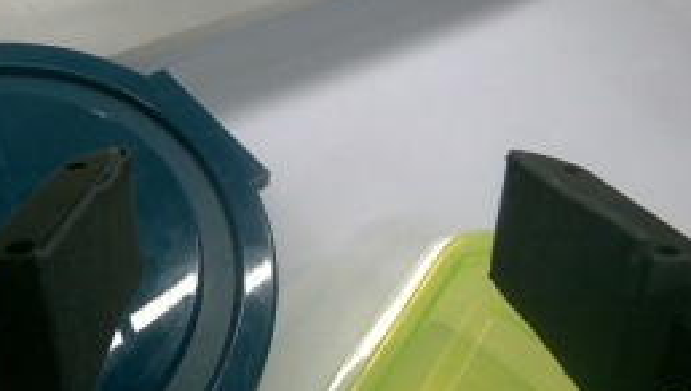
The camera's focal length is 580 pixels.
- Next, the distance between the spot at pixel [156, 97] and the spot at pixel [571, 373]. Give it in cm.
= 16.1
- closer one? the spot at pixel [156, 97] / the spot at pixel [44, 17]
= spot at pixel [156, 97]
- For the log: distance between the spot at pixel [44, 17] and the spot at pixel [258, 119] in cm?
= 10.6
- The spot at pixel [448, 119] to the spot at pixel [303, 73], how far in cm?
= 7.6
- How much distance separates the camera from the spot at pixel [303, 73] in cm?
= 28.8
